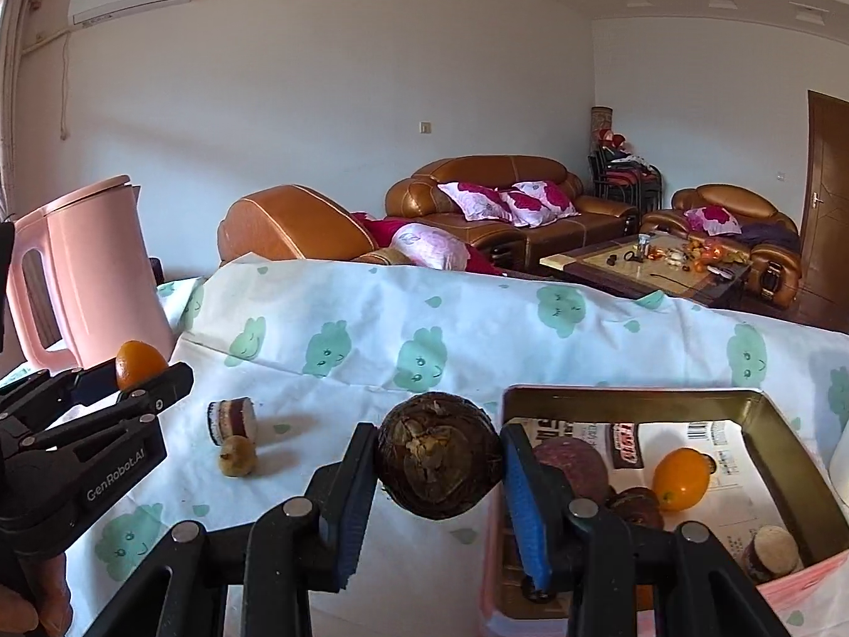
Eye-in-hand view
Prompt: Any idea how wide the round brown rough-skinned fruit at (439, 455) is? In mm, please. Digits only.
Response: 36

Prompt: The worktop — depth? In mm, please. Digits only.
Response: 341

Prompt: Which of the two, the round brown rough-skinned fruit at (439, 455) or the small yellow-brown round fruit at (236, 456), is further from the camera?
Response: small yellow-brown round fruit

Prompt: I'd like the distance from the camera to the small orange fruit at (680, 478). In mm, please. Digits only.
Response: 170

